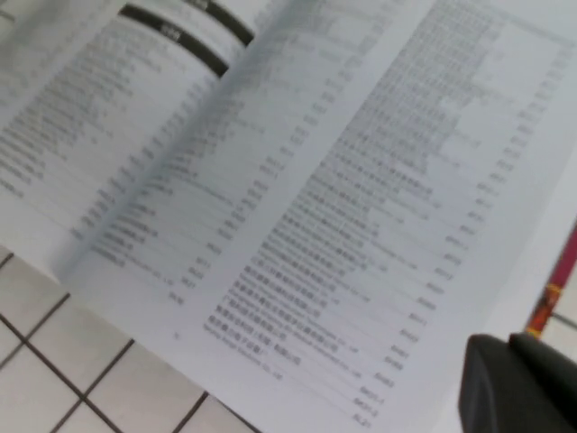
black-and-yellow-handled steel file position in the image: black-and-yellow-handled steel file not found
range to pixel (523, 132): 28.0 cm
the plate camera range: not in this picture
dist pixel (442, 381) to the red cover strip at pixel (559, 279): 7.2 cm
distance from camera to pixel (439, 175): 27.5 cm
